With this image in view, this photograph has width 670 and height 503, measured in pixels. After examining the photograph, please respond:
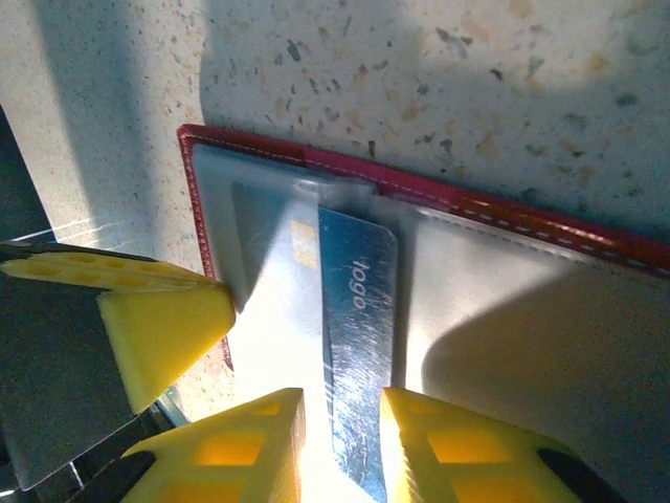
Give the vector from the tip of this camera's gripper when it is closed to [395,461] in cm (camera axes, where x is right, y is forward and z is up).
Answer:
(0.9, -1.9, -0.3)

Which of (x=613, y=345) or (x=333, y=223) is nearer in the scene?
(x=613, y=345)

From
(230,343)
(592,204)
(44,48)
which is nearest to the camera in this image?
(592,204)

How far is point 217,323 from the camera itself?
129 mm

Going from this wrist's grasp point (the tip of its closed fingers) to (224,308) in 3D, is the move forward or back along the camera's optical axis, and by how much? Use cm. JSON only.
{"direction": "forward", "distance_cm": 3.9}

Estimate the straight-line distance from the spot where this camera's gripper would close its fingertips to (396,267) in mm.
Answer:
36

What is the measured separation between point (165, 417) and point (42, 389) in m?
0.329

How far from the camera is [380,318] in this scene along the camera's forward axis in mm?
90

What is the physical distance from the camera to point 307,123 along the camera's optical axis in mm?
97

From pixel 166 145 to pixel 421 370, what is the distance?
0.428 feet

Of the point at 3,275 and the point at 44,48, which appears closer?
the point at 3,275

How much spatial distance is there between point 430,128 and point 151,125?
13.3cm

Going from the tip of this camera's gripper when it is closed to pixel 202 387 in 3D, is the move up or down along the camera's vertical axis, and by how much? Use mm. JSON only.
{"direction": "down", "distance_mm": 47}

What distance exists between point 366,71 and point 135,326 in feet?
0.281

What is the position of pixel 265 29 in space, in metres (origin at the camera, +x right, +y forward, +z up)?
(-0.017, 0.095, 0.053)

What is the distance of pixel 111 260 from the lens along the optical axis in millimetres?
139

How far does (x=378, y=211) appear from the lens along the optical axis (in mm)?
81

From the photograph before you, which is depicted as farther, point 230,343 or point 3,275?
point 230,343

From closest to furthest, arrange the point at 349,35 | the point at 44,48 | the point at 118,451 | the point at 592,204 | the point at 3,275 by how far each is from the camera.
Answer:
the point at 592,204
the point at 349,35
the point at 3,275
the point at 44,48
the point at 118,451

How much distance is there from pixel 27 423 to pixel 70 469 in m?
0.336

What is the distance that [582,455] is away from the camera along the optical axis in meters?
0.072

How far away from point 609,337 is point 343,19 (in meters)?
0.072

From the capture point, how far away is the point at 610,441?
0.067m

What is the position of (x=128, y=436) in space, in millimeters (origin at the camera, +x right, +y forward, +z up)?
(-202, 394, -175)

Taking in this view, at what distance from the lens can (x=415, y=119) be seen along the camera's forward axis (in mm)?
75

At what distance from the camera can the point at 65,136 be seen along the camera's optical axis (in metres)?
0.282

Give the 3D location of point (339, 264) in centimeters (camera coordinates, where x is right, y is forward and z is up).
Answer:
(0.1, 9.2, -0.2)
